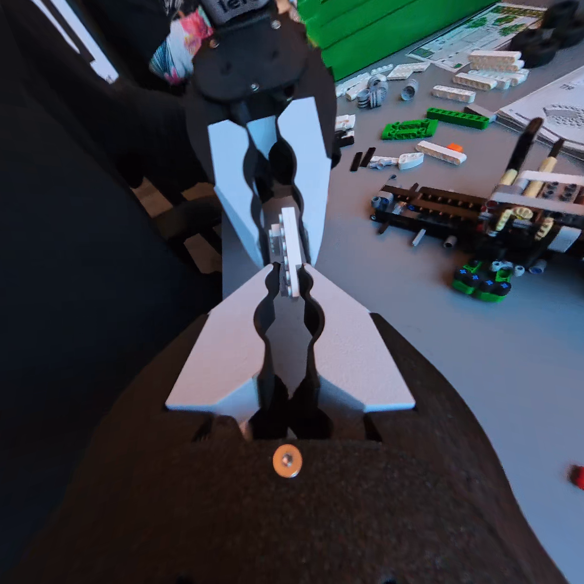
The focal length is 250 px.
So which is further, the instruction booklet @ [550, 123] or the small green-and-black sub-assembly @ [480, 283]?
instruction booklet
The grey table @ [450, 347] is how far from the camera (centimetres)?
16.9
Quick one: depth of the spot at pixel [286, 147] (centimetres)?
15.2
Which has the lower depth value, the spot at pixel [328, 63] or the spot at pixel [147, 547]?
spot at pixel [147, 547]
